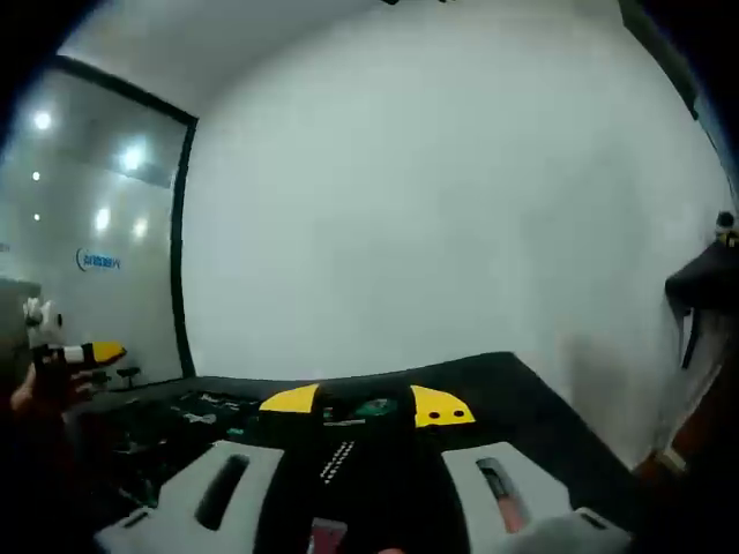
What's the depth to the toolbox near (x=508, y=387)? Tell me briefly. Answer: The toolbox near (x=508, y=387) sits about 296 mm away.
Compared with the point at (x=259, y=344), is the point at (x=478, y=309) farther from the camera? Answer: no
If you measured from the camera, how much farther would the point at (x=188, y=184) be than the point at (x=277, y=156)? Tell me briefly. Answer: Around 213 mm deeper.
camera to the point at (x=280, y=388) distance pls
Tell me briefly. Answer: Roughly 582 mm.
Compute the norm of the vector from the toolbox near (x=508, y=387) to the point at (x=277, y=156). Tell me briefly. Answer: It's about 952 mm.
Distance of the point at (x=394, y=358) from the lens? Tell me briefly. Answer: 613 mm, roughly.
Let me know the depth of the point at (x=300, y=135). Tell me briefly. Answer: It's about 759 mm away.
